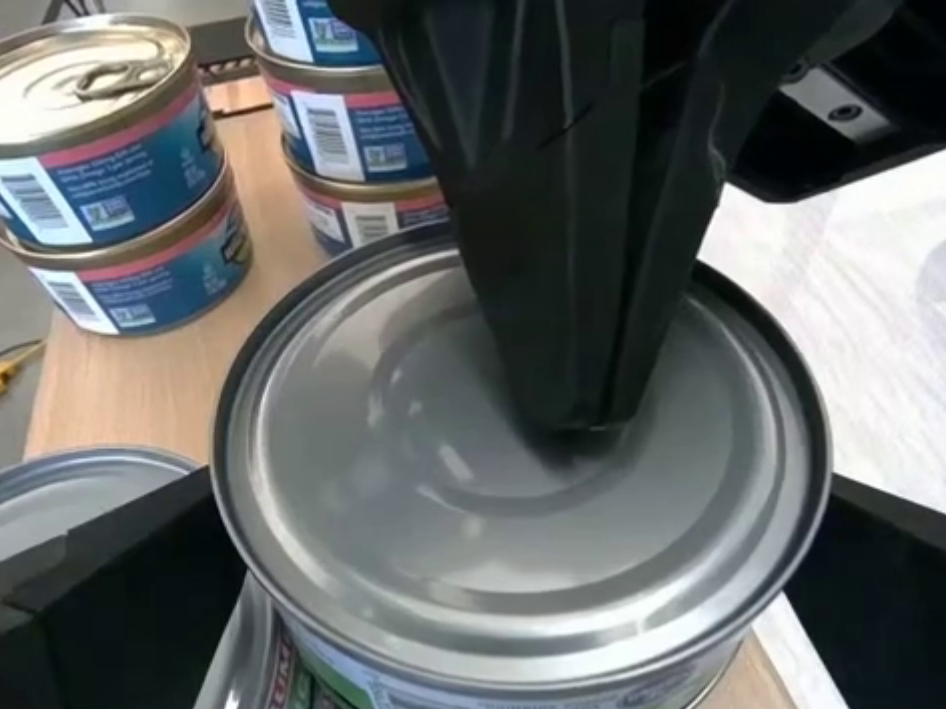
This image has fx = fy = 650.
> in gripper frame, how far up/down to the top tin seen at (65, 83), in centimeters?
7 centimeters up
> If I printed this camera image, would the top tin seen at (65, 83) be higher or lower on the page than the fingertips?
higher
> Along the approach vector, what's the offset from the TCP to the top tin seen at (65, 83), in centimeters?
roughly 13 centimeters
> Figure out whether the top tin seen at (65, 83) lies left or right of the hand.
left
